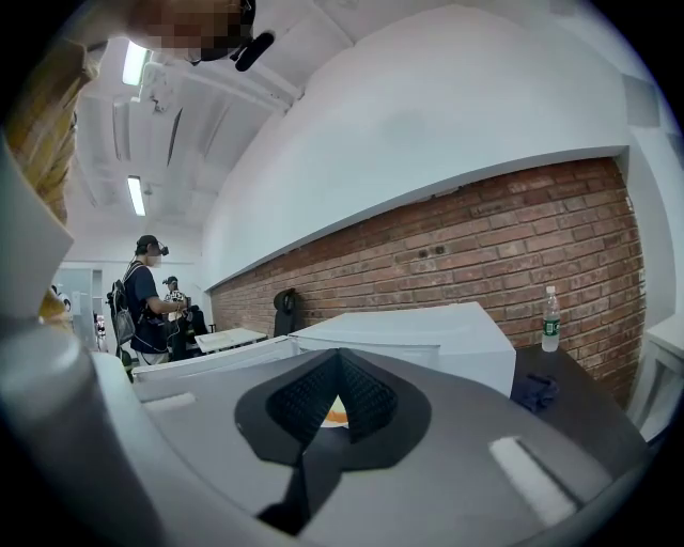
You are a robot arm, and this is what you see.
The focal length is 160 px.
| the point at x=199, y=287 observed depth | 308.3 centimeters. |
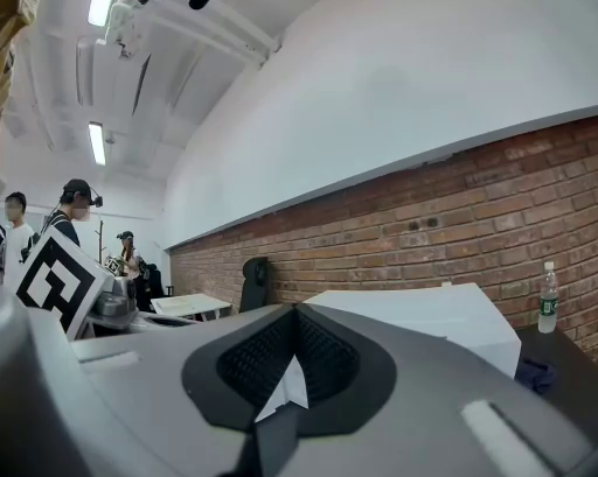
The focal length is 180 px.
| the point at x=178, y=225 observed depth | 239.1 centimeters. |
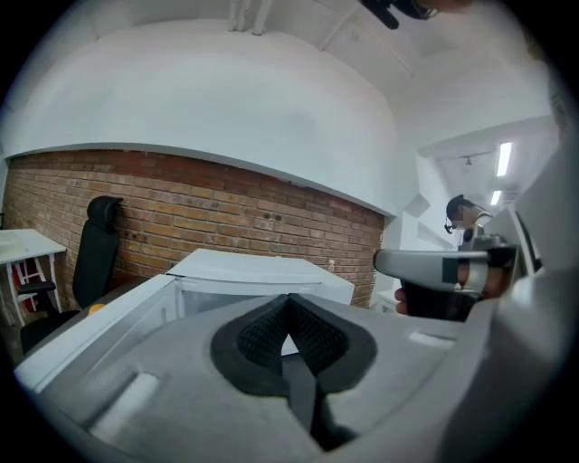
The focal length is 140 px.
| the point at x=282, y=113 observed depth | 64.5 centimeters. |
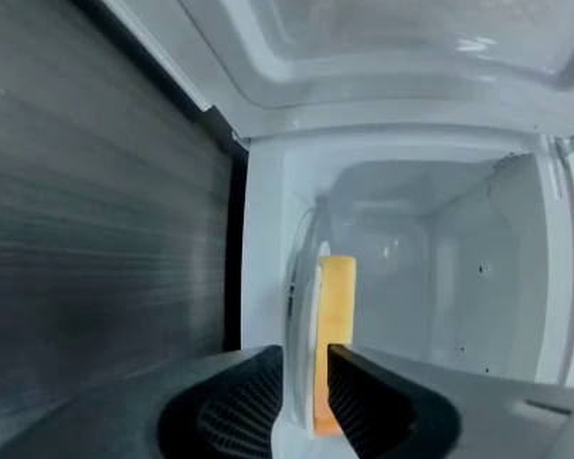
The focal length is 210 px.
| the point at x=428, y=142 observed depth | 11.3 centimeters. |
